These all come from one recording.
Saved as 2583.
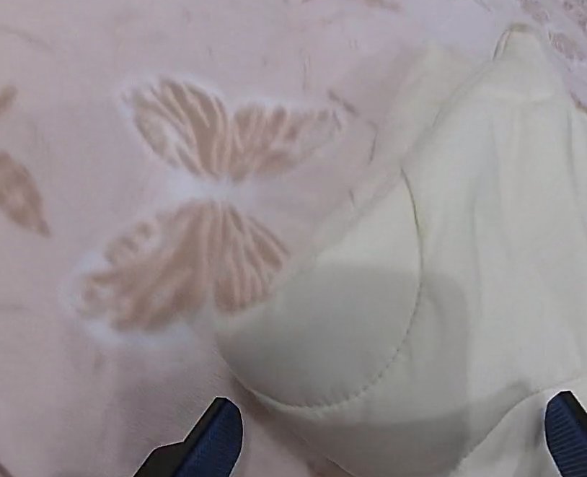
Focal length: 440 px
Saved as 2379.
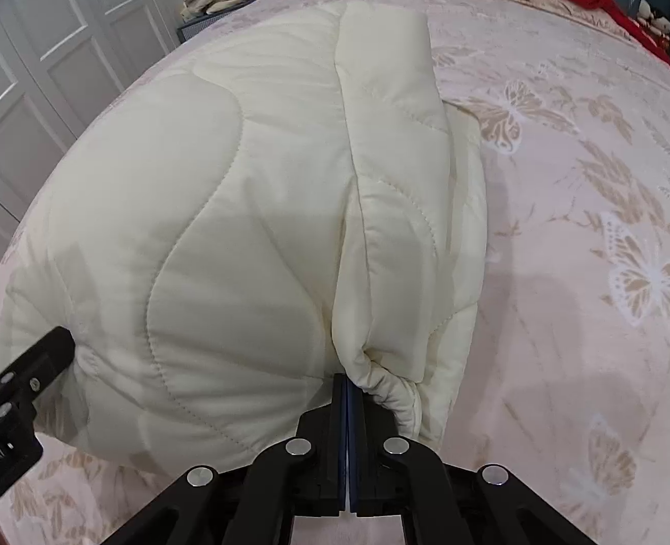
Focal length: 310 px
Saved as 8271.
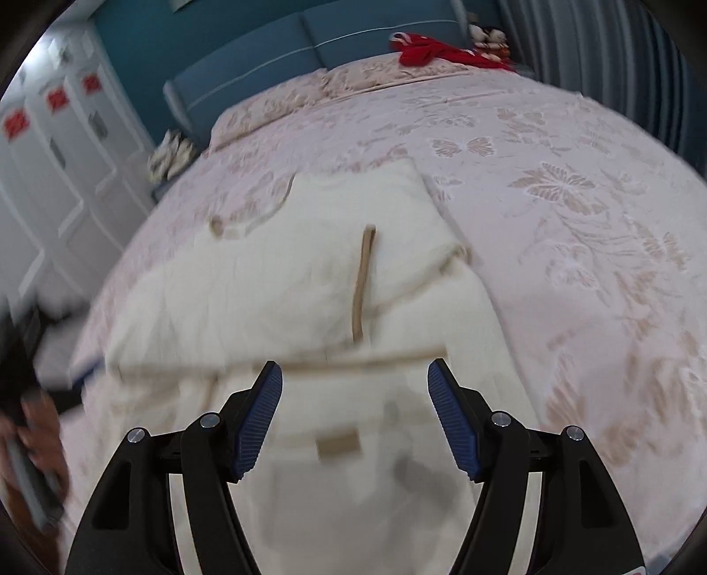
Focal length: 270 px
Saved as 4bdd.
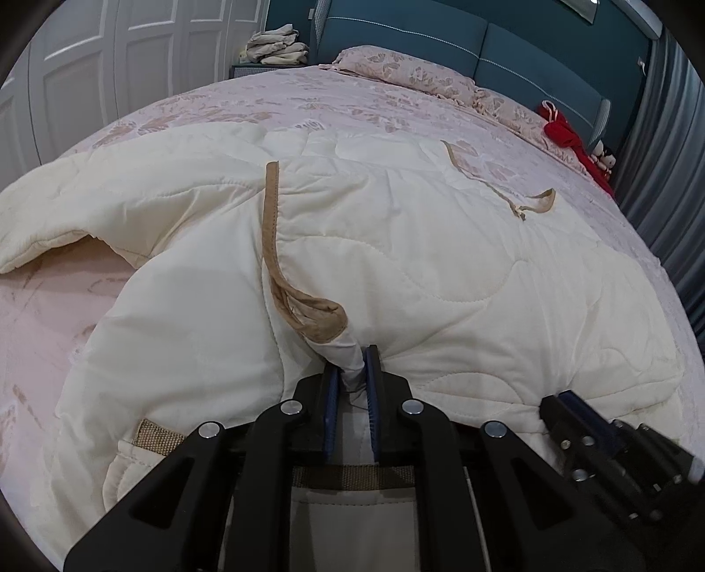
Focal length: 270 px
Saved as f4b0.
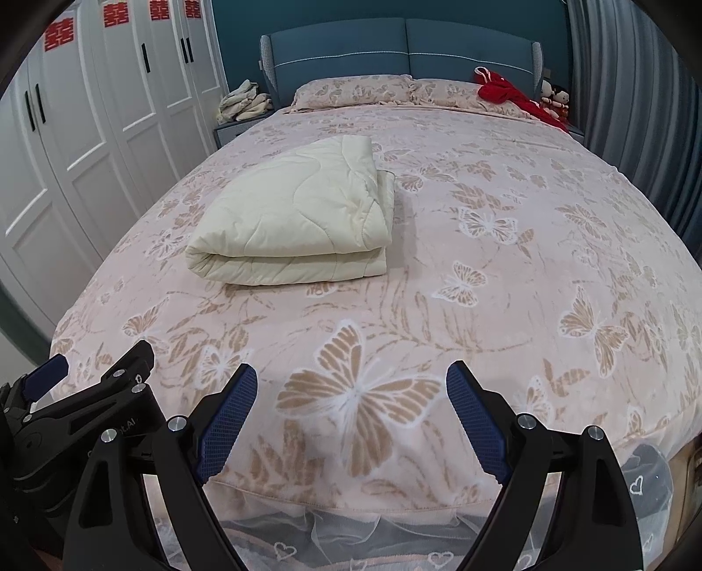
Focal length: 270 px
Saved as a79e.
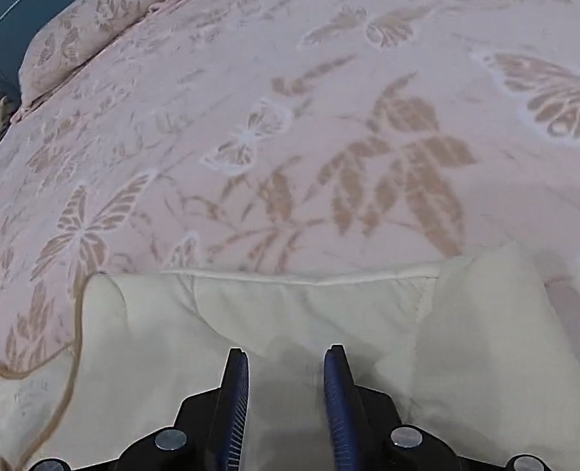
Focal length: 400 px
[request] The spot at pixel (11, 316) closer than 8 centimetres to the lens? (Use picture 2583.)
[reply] No
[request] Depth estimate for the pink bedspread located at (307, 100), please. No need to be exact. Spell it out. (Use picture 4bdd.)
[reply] Forty-two centimetres
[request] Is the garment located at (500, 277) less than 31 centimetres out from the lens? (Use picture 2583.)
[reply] Yes
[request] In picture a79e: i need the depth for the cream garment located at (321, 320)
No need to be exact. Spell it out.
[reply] Fifteen centimetres
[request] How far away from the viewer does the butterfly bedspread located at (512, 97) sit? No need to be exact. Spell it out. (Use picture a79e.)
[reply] Nineteen centimetres
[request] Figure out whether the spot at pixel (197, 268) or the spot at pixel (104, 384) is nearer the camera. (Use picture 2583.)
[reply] The spot at pixel (104, 384)
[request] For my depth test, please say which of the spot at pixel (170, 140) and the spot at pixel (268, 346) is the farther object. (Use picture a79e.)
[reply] The spot at pixel (170, 140)
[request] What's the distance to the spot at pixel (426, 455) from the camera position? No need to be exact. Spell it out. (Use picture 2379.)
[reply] Seven centimetres
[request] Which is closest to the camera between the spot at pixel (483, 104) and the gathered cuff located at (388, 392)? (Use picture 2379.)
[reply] The gathered cuff located at (388, 392)
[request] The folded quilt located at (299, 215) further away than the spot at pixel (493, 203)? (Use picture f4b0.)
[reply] No
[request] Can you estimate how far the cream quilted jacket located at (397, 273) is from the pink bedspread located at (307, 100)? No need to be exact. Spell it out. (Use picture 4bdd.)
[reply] Forty-seven centimetres
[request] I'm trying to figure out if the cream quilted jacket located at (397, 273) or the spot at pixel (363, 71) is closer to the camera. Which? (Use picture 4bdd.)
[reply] The cream quilted jacket located at (397, 273)
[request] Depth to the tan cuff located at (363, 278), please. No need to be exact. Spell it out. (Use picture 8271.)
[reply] Twenty-four centimetres
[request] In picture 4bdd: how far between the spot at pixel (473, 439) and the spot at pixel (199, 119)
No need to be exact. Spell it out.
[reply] Forty-four centimetres
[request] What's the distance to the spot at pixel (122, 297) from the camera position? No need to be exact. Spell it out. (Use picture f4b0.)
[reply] Thirty-six centimetres
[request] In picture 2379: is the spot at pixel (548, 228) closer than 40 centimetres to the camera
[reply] Yes
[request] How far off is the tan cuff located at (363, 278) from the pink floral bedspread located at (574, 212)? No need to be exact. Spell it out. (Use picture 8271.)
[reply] Twenty-seven centimetres
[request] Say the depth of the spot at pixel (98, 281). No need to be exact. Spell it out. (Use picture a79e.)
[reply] Eighteen centimetres
